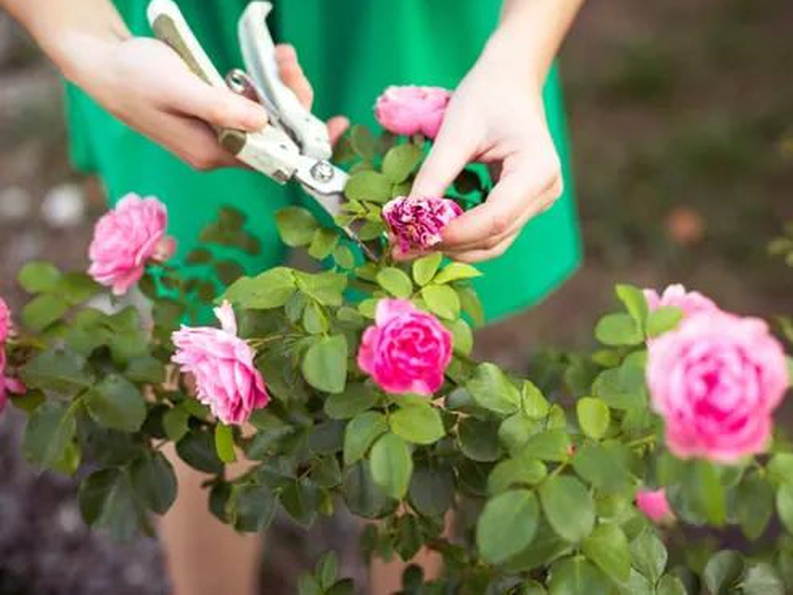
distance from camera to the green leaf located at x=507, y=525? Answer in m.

0.719 m

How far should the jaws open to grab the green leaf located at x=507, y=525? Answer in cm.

2.8 cm

